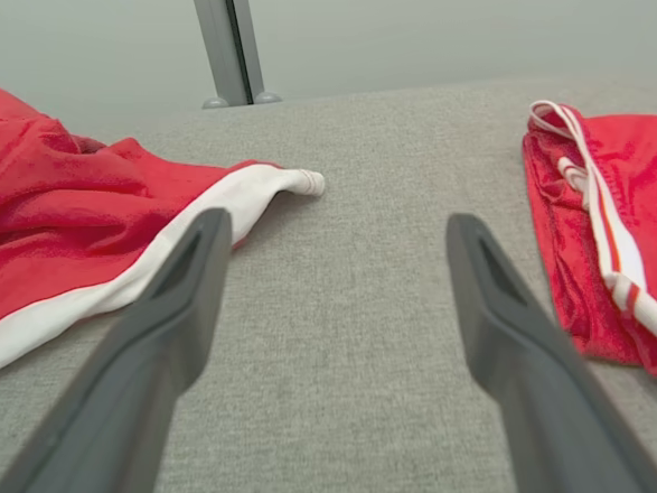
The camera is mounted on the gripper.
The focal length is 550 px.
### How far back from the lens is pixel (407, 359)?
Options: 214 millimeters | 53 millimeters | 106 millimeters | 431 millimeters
214 millimeters

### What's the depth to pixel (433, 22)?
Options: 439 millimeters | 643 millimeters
643 millimeters

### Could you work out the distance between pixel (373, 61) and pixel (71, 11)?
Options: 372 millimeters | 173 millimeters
372 millimeters

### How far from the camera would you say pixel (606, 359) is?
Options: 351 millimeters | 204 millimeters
204 millimeters

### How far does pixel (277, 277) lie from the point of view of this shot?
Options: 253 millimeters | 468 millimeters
253 millimeters

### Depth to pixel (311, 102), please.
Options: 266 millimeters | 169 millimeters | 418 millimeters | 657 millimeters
418 millimeters

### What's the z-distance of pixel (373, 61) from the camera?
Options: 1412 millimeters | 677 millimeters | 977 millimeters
677 millimeters

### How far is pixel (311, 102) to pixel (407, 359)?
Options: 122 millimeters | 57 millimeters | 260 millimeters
260 millimeters

